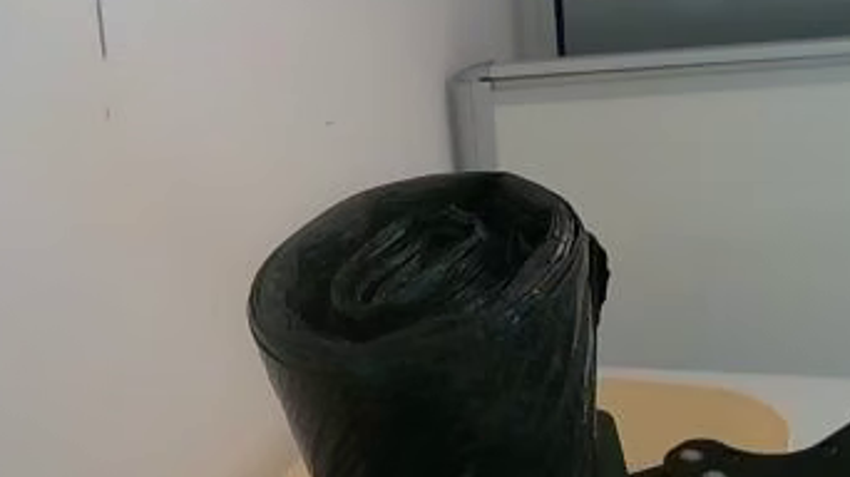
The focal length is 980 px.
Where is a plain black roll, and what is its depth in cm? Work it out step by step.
Pixel: (480, 458)
Opposite edges: (287, 416), (592, 416)
Apparent span = 592 - 287 = 305 px
Physical span: about 4.2 cm
Depth = focal length * physical span / apparent span = 980 * 4.2 / 305 = 13.5 cm
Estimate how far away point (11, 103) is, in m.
0.36
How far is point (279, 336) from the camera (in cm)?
12.2
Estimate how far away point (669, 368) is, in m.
0.88
